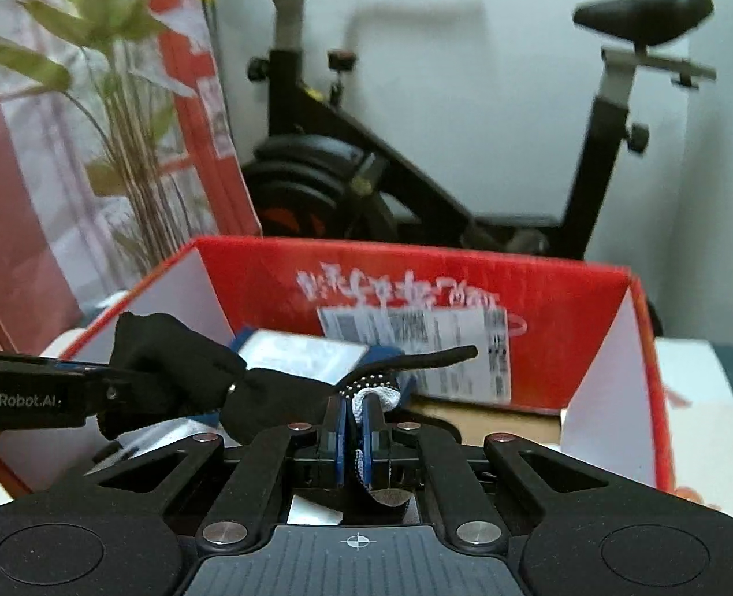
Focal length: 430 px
> i need the depth for the box located at (431, 271)
(in m)
0.251m
> From where the camera is, is the plant located at (130, 131) the more distant one compared to point (475, 293)?
yes
> Distance of the box located at (431, 271) relative to the plant located at (130, 131) in m?
0.511m
> How much distance lies between point (17, 385) and point (504, 109), point to point in m?
0.997m
